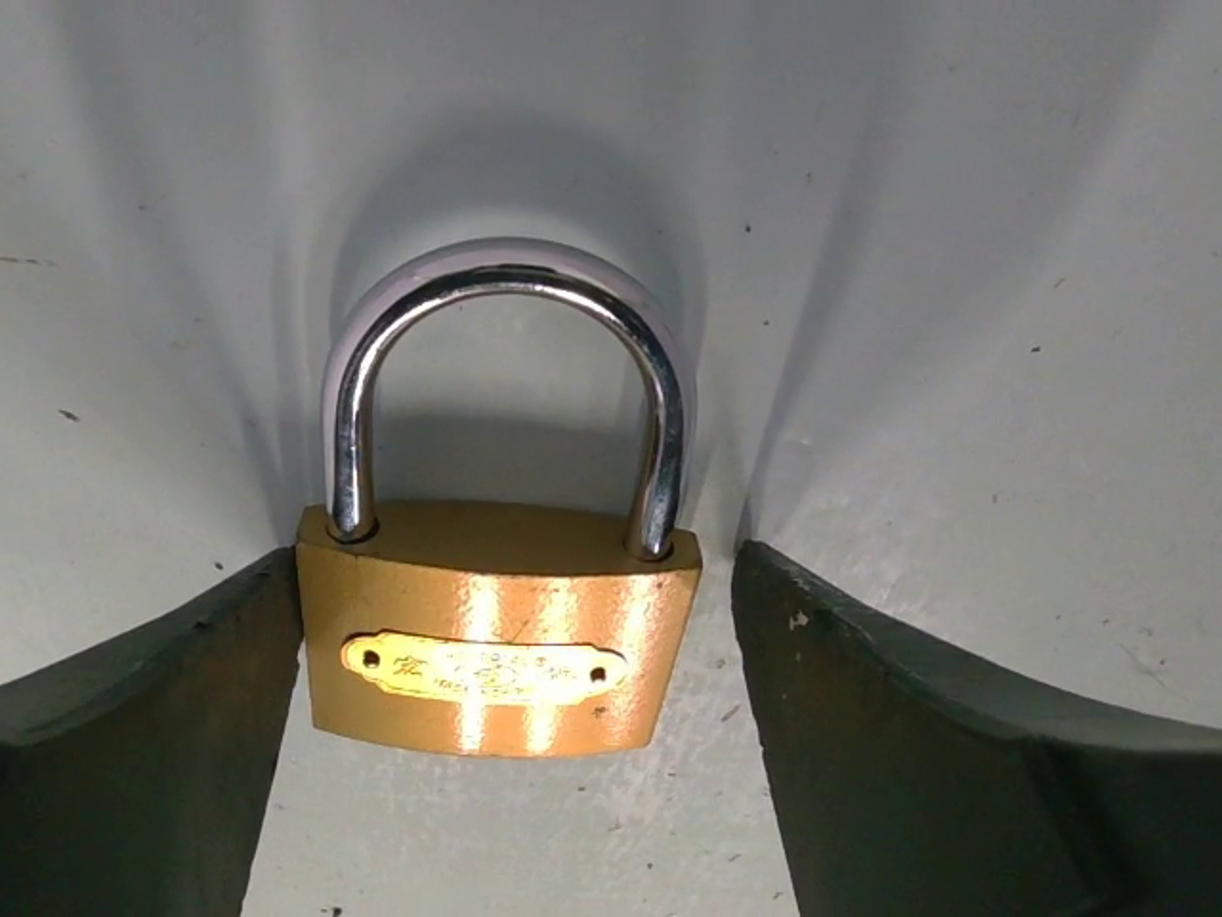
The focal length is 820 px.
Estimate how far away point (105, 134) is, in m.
0.103
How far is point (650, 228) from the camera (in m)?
0.110
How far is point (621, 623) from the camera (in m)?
0.133
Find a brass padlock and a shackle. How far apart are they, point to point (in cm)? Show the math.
Brass padlock: pixel (497, 612), depth ≈ 13.0 cm
Shackle: pixel (474, 268), depth ≈ 11.0 cm
Difference across the image ≈ 5.0 cm
Depth difference = 13.0 - 11.0 = 2.0 cm
Total distance = √(difference across the image² + depth difference²) = √(5.0² + 2.0²) = 5.4 cm
